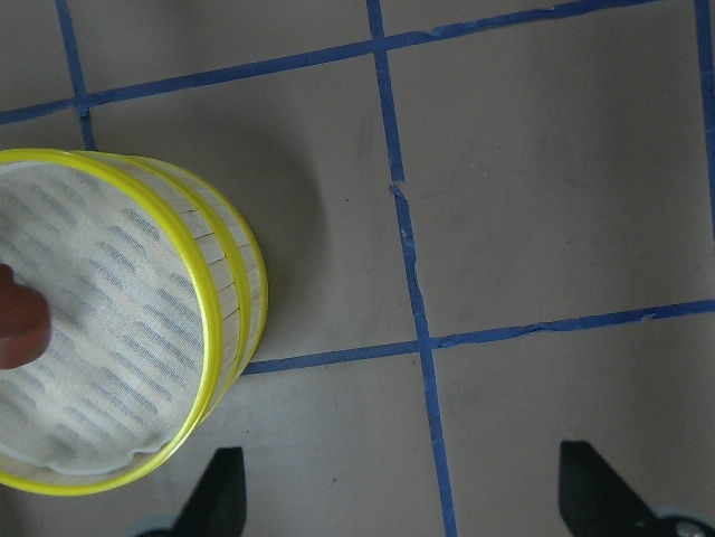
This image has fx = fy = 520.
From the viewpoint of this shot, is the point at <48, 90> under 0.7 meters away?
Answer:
Yep
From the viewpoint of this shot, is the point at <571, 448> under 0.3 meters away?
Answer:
Yep
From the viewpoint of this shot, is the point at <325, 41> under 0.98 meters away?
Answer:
Yep
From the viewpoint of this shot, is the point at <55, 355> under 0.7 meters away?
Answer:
Yep
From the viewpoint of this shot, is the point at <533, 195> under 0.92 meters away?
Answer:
Yep
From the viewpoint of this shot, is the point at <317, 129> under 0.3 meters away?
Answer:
Nope
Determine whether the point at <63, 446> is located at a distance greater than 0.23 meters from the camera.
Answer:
Yep
